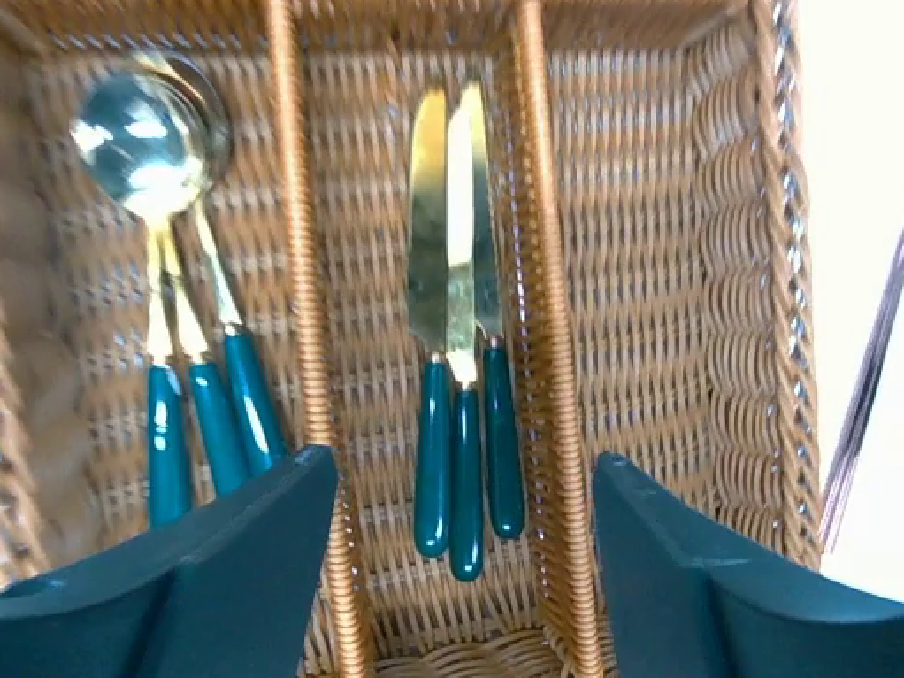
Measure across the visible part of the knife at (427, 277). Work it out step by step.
Real size ≈ 18.5 cm
Opposite edges: (425, 94), (432, 556)
Apparent size = sqrt((432 - 425)^2 + (556 - 94)^2) = 462 px
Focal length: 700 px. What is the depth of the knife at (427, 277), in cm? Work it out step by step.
Depth = focal length * real size / apparent size = 700 * 18.5 / 462 = 28.0 cm
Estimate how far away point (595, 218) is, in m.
0.302
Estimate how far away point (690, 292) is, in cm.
31.4
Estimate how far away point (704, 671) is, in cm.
7.5
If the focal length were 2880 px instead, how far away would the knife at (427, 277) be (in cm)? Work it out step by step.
Depth = focal length * real size / apparent size = 2880 * 18.5 / 462 = 115.3 cm
